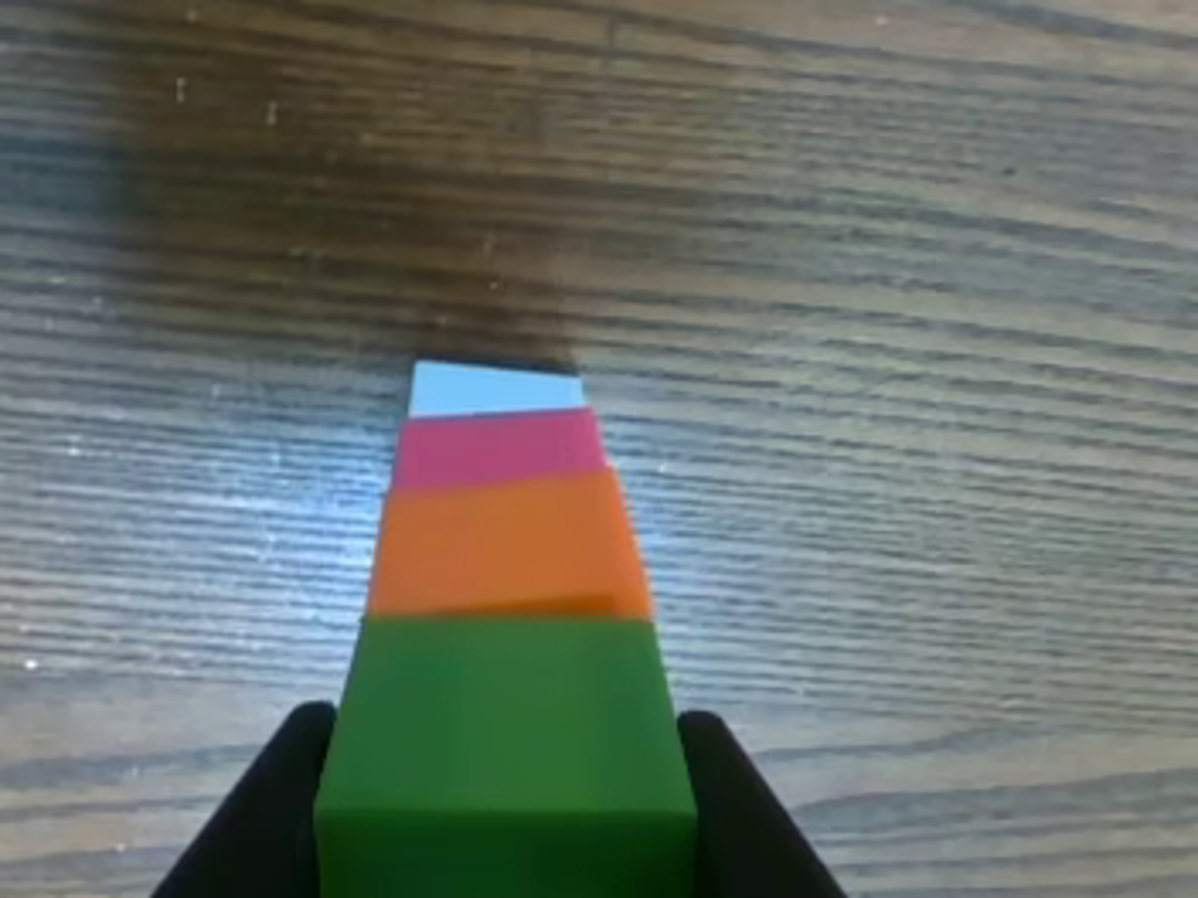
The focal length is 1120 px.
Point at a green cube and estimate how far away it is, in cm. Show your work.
Location: (508, 794)
Opposite edges: (318, 824), (695, 824)
Span in pixels = 695 - 318 = 377 px
True span: about 2.4 cm
Depth = focal length * true span / span in pixels = 1120 * 2.4 / 377 = 7.1 cm
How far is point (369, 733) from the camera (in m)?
0.078
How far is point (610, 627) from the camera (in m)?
0.091
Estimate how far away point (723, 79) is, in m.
0.159
